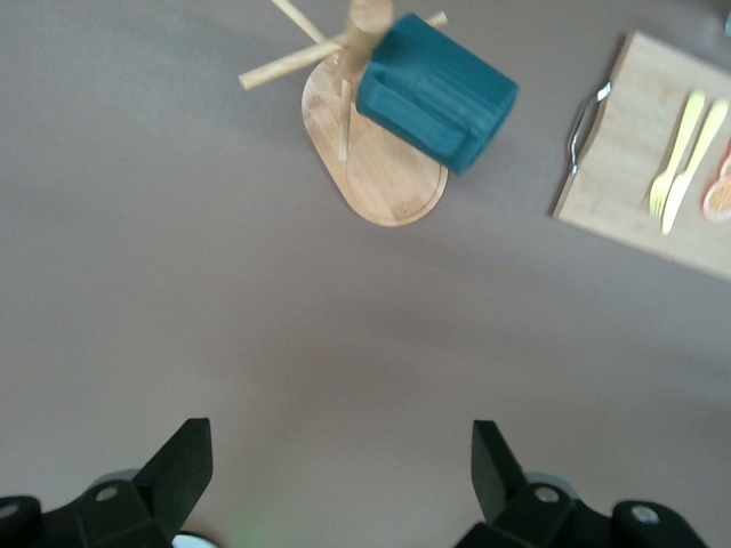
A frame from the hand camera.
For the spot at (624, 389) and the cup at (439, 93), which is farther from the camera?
The spot at (624, 389) lies farther out.
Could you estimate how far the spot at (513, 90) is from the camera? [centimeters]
Estimated at 30.6 centimeters.
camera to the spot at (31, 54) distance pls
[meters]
I'd estimate 0.476 meters.
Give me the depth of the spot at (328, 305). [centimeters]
I'd estimate 59.5 centimeters.
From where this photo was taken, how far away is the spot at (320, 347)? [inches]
24.0 inches from the camera.
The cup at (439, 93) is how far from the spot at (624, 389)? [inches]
roughly 24.2 inches
